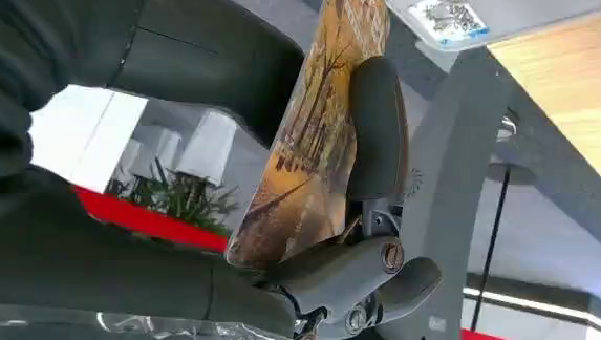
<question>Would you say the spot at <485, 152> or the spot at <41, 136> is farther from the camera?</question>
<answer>The spot at <41, 136></answer>
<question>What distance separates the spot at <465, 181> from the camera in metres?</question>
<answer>1.25 metres</answer>
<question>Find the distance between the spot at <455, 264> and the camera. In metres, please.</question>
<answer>1.21 metres</answer>
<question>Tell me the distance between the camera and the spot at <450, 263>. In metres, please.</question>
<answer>1.19 metres</answer>
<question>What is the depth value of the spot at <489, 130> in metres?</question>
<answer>1.32 metres</answer>
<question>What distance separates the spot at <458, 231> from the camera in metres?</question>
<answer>1.23 metres</answer>
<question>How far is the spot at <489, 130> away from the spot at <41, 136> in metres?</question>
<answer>2.21 metres</answer>
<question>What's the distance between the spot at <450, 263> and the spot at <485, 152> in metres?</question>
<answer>0.36 metres</answer>
